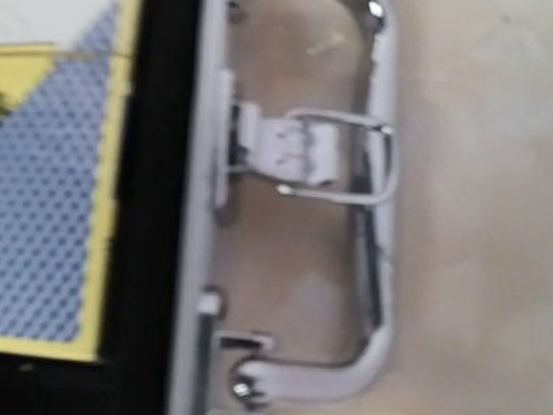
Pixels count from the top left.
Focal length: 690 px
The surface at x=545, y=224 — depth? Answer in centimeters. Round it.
16

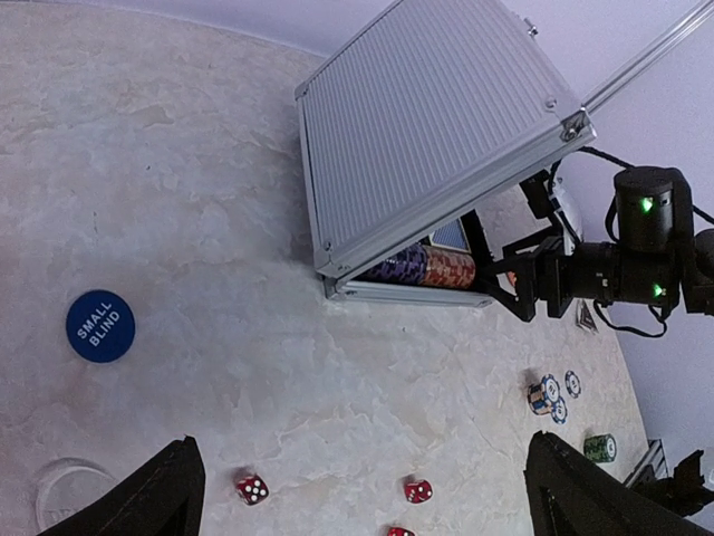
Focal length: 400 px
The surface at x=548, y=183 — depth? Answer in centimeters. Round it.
33

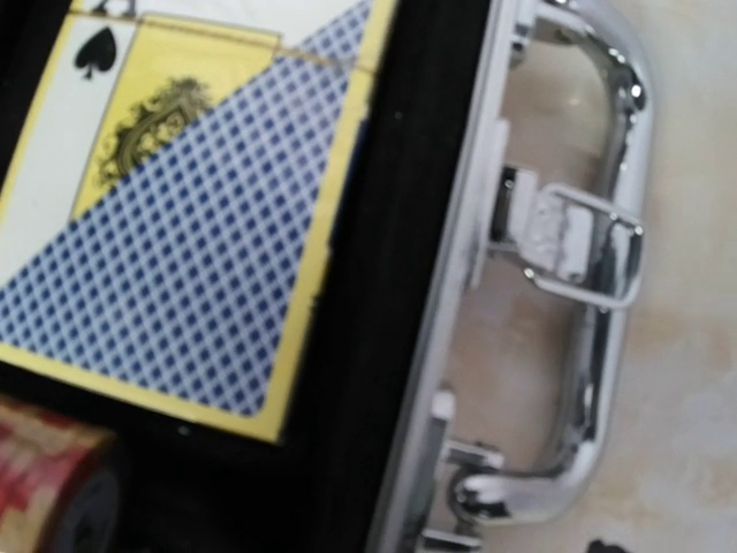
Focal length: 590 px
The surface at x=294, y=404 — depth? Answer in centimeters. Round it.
9

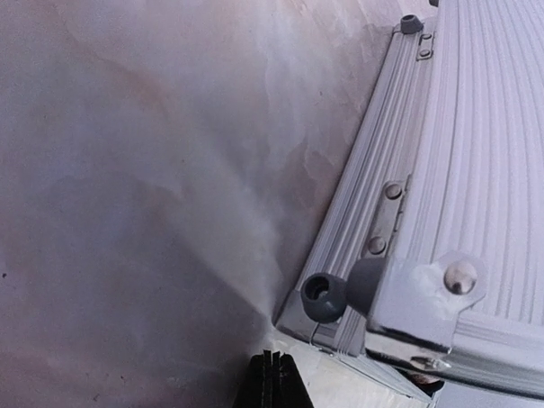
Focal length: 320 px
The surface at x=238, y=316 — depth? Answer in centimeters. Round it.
9

